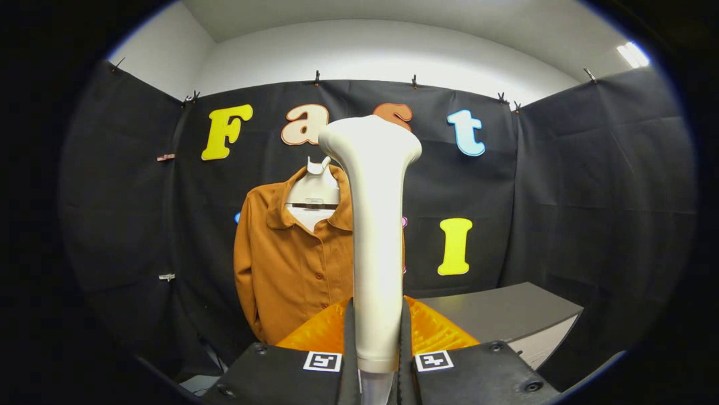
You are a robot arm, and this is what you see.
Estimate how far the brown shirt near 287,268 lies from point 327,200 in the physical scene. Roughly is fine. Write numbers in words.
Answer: Two hundred fourteen millimetres.
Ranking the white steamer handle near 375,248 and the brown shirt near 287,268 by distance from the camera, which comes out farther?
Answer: The brown shirt.
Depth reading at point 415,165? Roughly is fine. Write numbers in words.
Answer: Nine hundred thirty-one millimetres.
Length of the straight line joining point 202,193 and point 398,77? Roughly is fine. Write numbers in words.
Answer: One thousand one hundred seventy-four millimetres.
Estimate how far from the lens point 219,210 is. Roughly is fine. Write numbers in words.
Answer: Eight hundred sixty-three millimetres.
